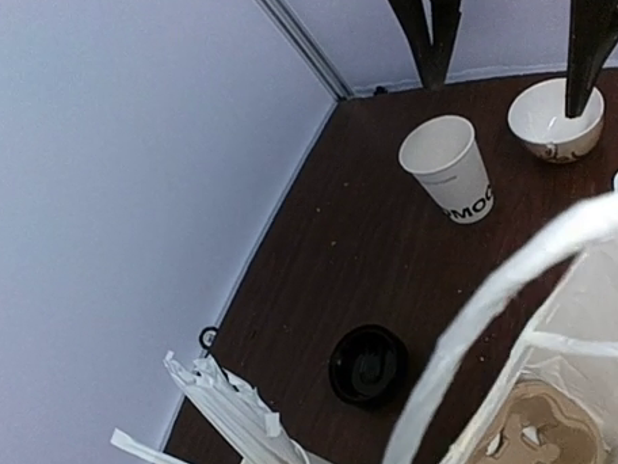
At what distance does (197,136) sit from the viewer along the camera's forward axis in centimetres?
71.5

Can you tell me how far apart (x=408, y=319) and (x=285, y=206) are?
353 mm

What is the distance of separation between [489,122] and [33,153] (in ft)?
2.069

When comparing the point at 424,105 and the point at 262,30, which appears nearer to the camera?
the point at 424,105

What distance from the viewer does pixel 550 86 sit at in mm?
488

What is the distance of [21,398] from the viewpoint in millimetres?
513

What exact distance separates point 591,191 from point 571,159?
1.75 inches

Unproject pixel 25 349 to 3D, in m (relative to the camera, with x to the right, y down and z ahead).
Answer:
(-0.388, 0.146, 0.524)

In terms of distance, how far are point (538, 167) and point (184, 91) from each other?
535 millimetres

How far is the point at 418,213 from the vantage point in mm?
585

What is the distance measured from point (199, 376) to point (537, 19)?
2.189ft

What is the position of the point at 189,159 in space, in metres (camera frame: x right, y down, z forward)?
(-0.191, -0.116, 0.706)

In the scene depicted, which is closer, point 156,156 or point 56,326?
point 56,326

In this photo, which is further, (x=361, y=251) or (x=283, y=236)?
(x=283, y=236)

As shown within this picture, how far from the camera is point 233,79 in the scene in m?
0.758

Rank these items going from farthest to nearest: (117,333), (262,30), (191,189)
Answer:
(262,30) → (191,189) → (117,333)

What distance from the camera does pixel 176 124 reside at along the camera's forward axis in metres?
0.690

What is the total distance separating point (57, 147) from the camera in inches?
22.08

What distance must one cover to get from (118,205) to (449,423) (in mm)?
522

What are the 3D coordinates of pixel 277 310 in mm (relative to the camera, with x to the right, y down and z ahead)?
(-46, 110, 643)

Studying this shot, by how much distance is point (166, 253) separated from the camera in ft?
2.233

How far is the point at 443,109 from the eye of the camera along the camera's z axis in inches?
26.84

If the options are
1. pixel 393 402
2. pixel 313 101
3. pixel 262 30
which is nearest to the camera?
pixel 393 402
